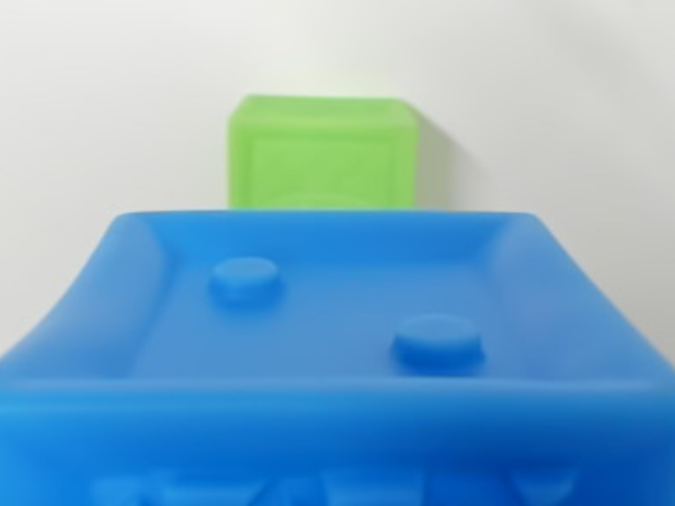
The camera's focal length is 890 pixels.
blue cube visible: True
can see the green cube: True
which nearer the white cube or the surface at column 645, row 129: No white cube in view
